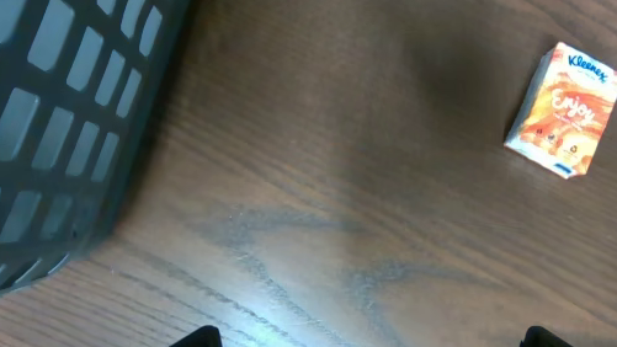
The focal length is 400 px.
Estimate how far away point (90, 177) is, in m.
0.199
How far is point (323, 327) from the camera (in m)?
0.259
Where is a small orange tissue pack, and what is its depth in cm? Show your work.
Position in the image: (558, 127)
Edge pixels: (542, 165), (589, 57)
Apparent size = sqrt((589 - 542)^2 + (165 - 57)^2) = 118 px
Physical size: about 7.5 cm
Distance from the camera = focal length * physical size / apparent size = 400 * 7.5 / 118 = 25.4 cm
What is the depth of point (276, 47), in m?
0.271
